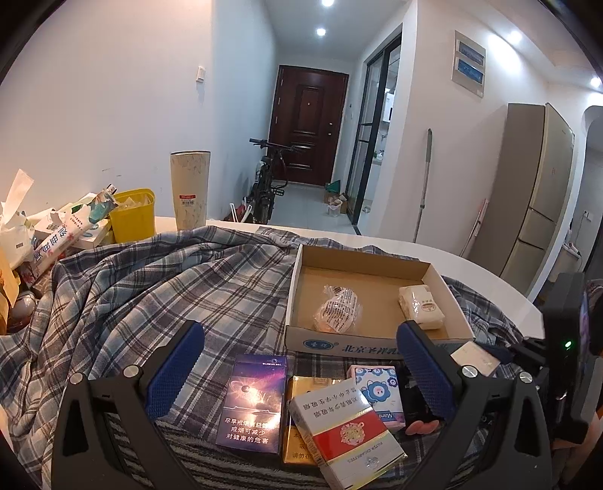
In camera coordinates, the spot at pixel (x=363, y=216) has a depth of 2.76 m.
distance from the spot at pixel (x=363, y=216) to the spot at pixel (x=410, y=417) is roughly 2.75 m
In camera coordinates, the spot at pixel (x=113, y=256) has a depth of 0.24 m.
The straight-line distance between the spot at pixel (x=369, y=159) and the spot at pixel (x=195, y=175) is 2.36 m.
